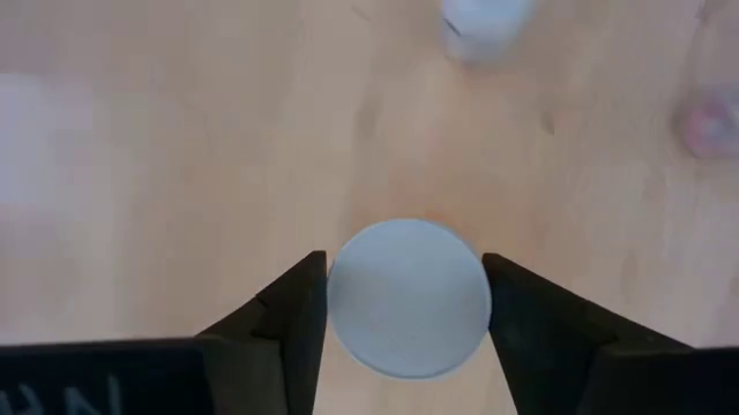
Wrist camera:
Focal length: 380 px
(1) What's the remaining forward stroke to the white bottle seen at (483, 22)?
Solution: 4.2 cm.
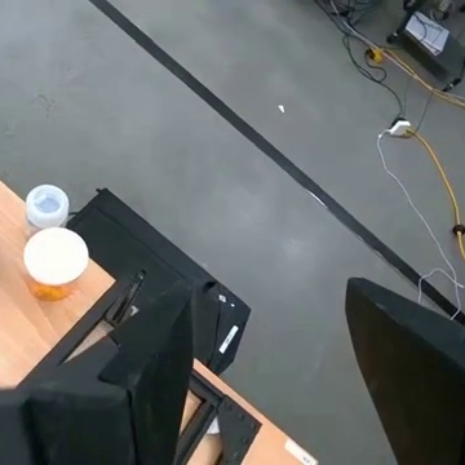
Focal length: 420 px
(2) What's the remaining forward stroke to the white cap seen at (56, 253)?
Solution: 19.2 cm.
